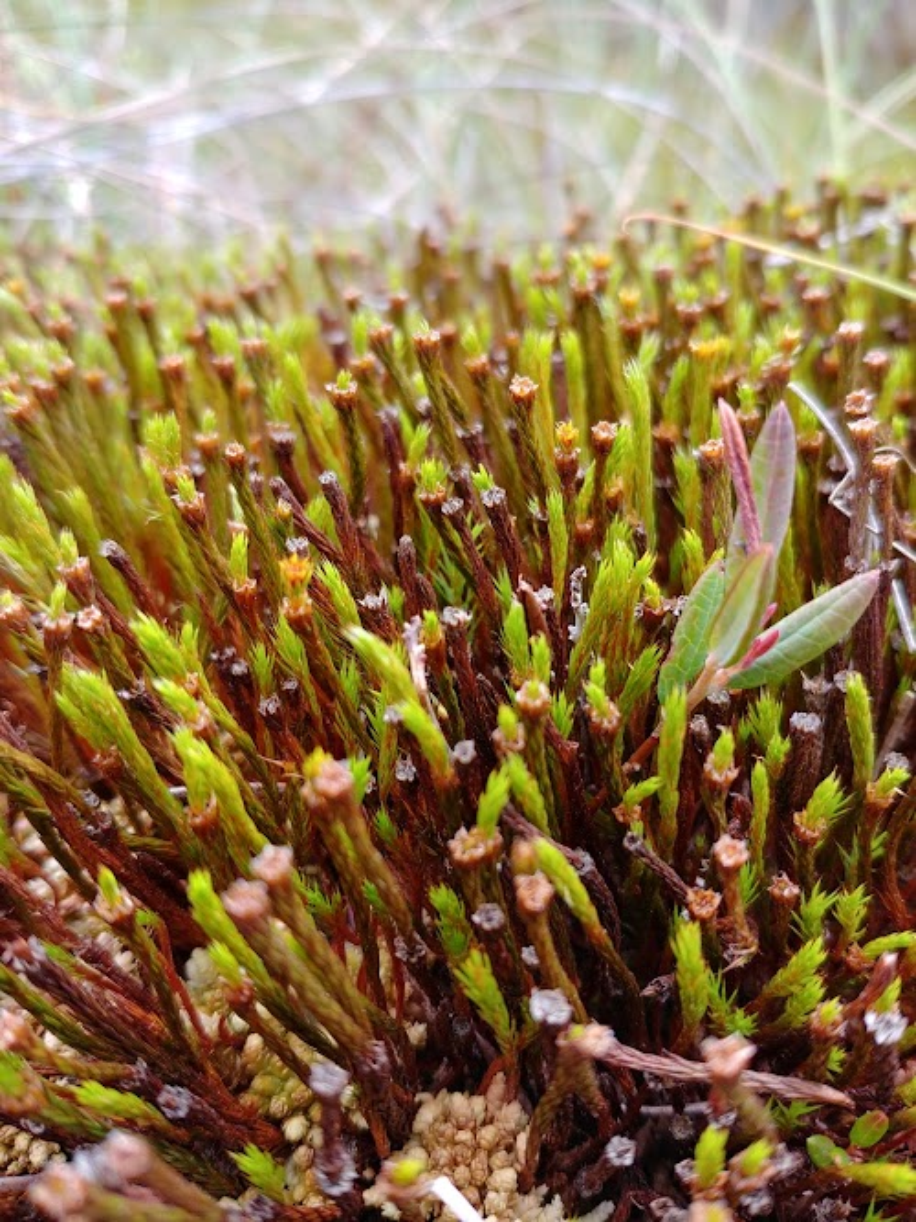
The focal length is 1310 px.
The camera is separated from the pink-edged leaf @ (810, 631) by 12 cm.
